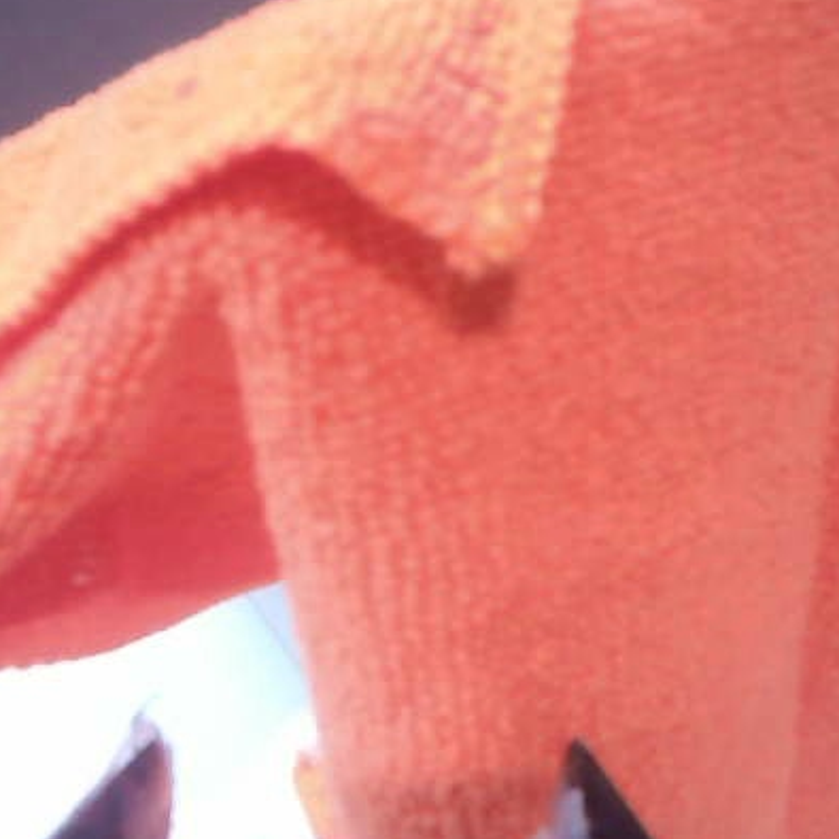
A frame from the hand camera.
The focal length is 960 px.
Estimate how much forward motion is left before the fingertips draw even with the cloth @ (606, 415). In centimetres, please.
1.7 centimeters
Where does the cloth @ (606, 415) sit, left or right, with respect to the gripper?
Right
gripper cam: up or down to line up with the cloth @ (606, 415)?
Up
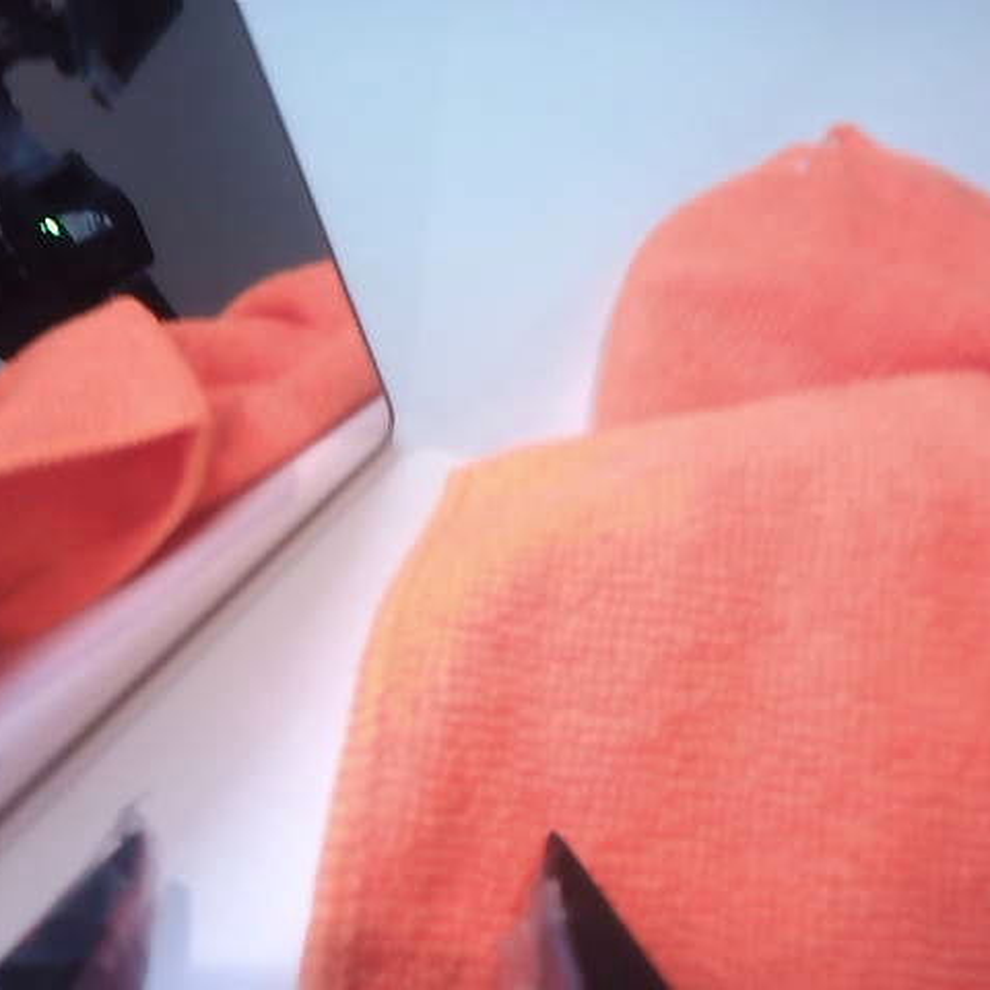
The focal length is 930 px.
Estimate how much forward motion is left before the fingertips draw even with the cloth @ (745, 617). In centimetres, please.
2.6 centimeters
Where does the cloth @ (745, 617) sit, left or right, with respect to the gripper?
Right
gripper cam: up or down to line up with the cloth @ (745, 617)?
Up
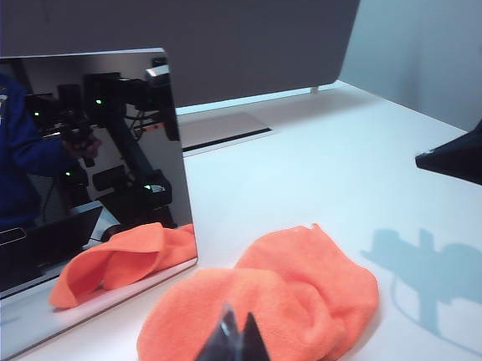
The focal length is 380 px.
Estimate how much forward motion is left before the fingertips draw even with the cloth @ (284, 302). In centimetres, please.
17.6 centimeters
Where does the cloth @ (284, 302) sit, left or right, with respect to the gripper?
Right
